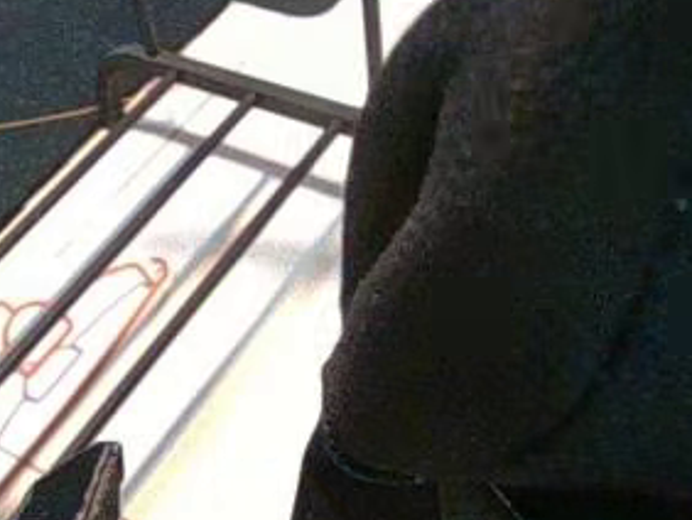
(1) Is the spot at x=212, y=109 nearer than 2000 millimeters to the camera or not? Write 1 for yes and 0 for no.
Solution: 1
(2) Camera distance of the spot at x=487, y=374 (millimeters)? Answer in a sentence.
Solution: The camera is separated from the spot at x=487, y=374 by 77 millimeters.
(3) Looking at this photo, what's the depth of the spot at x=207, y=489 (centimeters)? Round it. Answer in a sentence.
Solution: The estimated depth of the spot at x=207, y=489 from the camera is 84 centimeters.
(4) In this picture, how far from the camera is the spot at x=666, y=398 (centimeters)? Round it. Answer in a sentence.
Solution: In this image, the depth of the spot at x=666, y=398 is roughly 7 centimeters.
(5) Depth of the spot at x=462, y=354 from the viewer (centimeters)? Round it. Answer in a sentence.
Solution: In this image, the depth of the spot at x=462, y=354 is roughly 8 centimeters.
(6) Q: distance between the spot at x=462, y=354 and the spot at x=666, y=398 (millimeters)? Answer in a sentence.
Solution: The spot at x=462, y=354 and the spot at x=666, y=398 are 14 millimeters apart.
